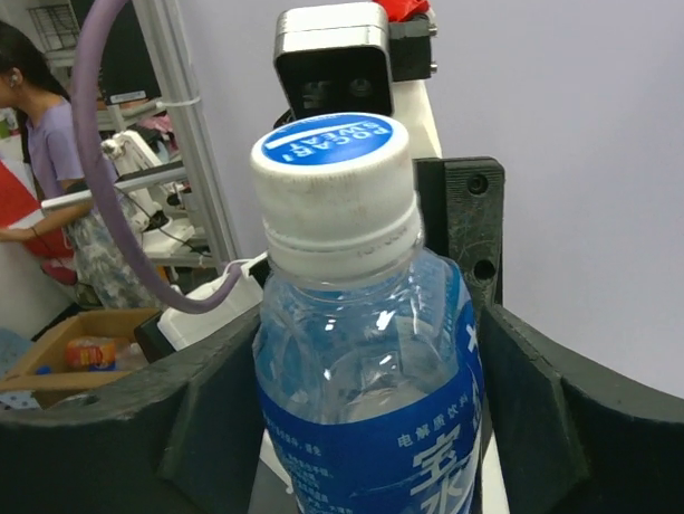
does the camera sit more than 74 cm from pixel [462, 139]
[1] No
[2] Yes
[1] No

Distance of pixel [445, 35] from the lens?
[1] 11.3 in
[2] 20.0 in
[2] 20.0 in

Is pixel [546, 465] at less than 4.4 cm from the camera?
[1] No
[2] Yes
[1] No

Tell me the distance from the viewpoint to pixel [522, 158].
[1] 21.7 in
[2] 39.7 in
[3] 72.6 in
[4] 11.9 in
[1] 21.7 in

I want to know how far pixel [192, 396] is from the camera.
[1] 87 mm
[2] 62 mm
[1] 87 mm

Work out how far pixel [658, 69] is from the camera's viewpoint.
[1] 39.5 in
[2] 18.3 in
[2] 18.3 in

